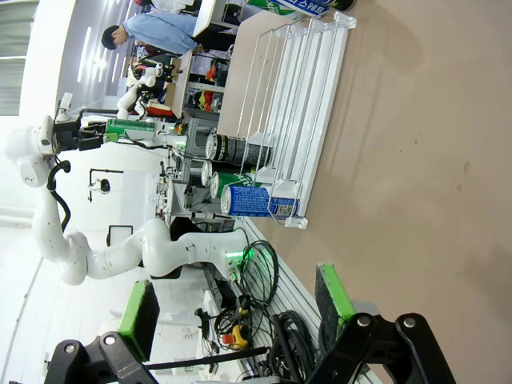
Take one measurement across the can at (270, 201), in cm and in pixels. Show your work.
Physical size ≈ 13.9 cm
Endpoints: (221, 199), (298, 203)
Size in the image = √((298 − 221)² + (203 − 199)²) = 77 px
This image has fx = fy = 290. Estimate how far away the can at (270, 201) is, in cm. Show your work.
Distance from the camera = focal length × physical size / size in the image = 290 × 13.9 / 77 = 52.4 cm
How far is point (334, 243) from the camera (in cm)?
44.1
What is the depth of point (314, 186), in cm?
50.4
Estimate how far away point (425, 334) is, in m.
0.084
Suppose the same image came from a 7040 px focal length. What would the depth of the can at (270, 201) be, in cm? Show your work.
Distance from the camera = focal length × physical size / size in the image = 7040 × 13.9 / 77 = 1270.9 cm
